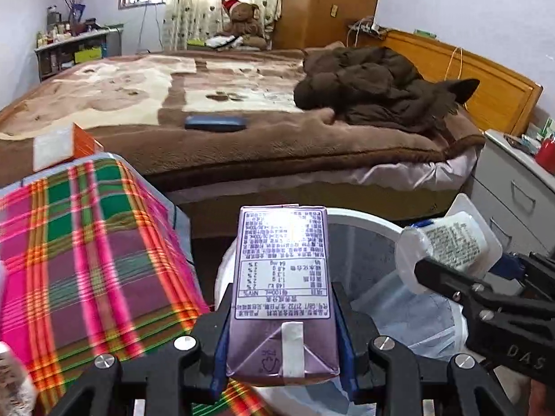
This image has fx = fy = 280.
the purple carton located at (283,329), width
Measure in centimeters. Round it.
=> 4cm
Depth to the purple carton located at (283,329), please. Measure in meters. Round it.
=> 0.09m
